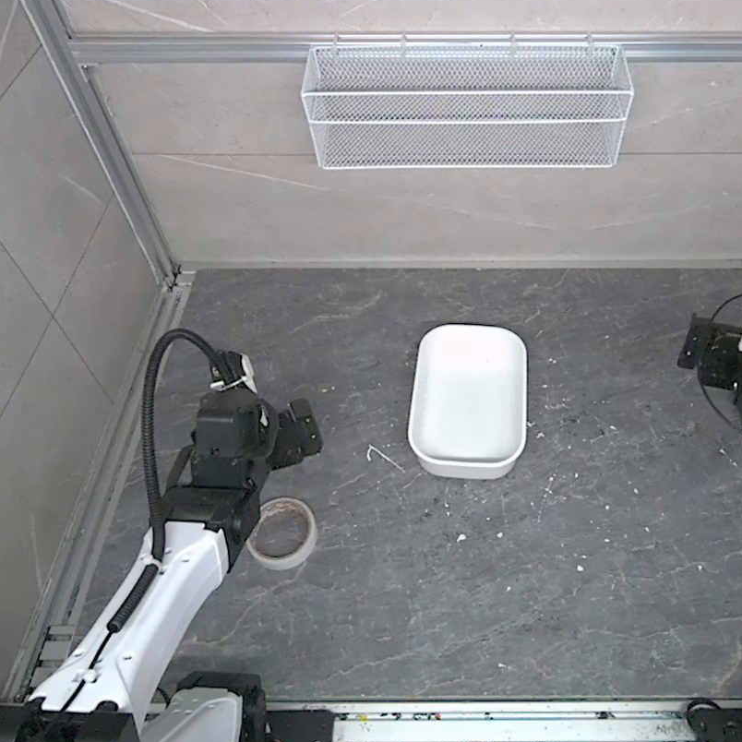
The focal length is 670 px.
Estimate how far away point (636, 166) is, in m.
1.100
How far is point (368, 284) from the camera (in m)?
1.207
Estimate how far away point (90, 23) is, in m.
0.916
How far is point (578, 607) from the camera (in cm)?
85.0
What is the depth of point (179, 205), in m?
1.159
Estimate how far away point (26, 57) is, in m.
0.873
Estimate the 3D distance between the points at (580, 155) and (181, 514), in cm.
70.1
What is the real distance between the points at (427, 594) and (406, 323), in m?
0.451
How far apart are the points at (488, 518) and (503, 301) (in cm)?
40.1
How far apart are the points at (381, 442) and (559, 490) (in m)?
0.267
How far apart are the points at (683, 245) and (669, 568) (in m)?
0.606
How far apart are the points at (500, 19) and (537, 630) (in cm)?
80.0
